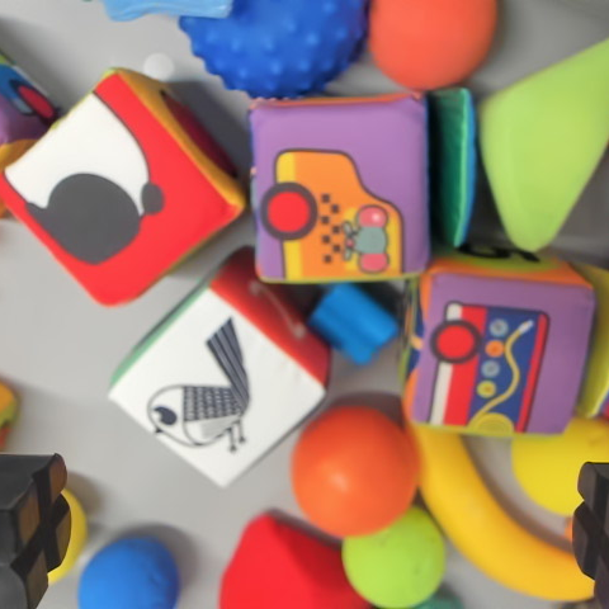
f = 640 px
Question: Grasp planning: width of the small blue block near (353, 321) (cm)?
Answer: Around 4.4 cm across.

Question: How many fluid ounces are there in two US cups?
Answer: There are 16 US fluid ounces in two US cups.

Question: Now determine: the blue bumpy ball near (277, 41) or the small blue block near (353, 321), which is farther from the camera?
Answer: That's the small blue block.

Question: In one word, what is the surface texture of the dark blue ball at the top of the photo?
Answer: Bumpy

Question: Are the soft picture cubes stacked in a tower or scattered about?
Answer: Scattered about

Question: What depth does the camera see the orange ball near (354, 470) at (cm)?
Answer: 34.0 cm or so.

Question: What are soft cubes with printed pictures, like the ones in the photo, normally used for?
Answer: They are normally used by young children for playing, stacking and learning.

